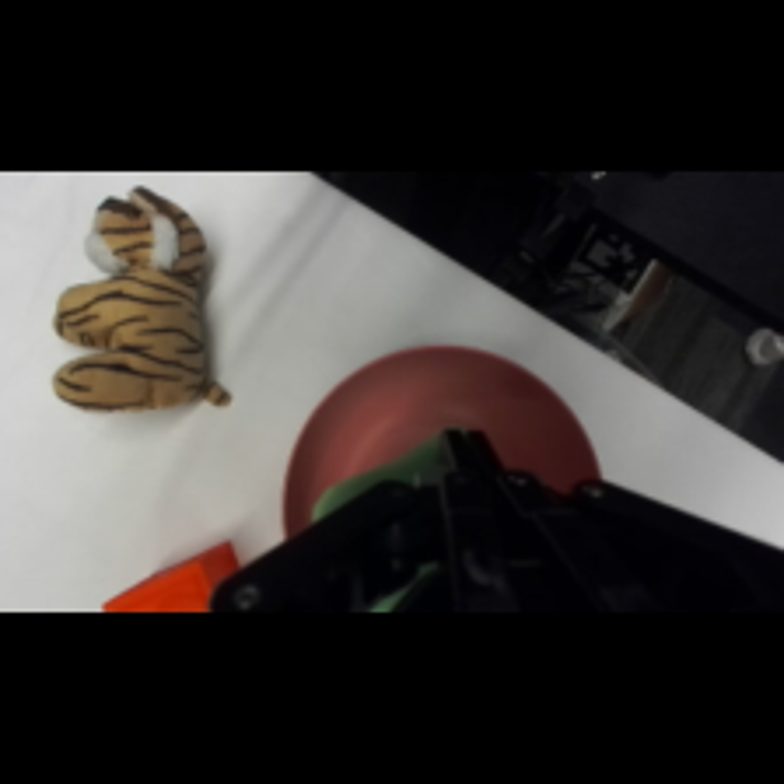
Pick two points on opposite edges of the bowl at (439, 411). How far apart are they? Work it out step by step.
True span: about 14.9 cm
Edges: (296, 450), (565, 405)
Apparent span = sqrt((565 - 296)^2 + (450 - 405)^2) = 273 px
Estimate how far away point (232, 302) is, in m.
0.291
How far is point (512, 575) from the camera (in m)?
0.085
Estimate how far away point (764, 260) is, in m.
0.291
